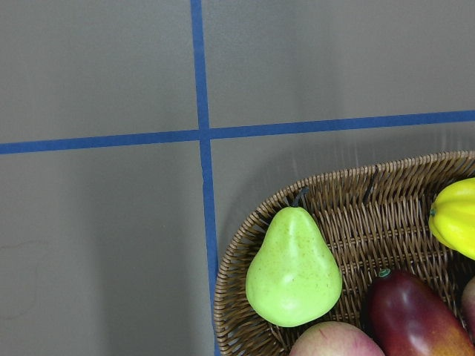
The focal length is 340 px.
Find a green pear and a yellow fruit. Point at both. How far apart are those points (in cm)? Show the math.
Green pear: at (292, 271), depth ≈ 25.6 cm
Yellow fruit: at (454, 215), depth ≈ 27.0 cm
Difference across the image ≈ 13.7 cm
Depth difference = 27.0 − 25.6 = 1.4 cm
Distance = √(difference across the image² + depth difference²) = √(13.7² + 1.4²) = 13.8 cm
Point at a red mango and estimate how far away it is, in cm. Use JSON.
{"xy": [416, 315], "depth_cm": 25.7}
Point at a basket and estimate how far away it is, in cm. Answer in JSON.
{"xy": [357, 215], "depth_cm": 30.6}
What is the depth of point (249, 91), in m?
0.318
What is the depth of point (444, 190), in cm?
28.3
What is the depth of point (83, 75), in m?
0.320
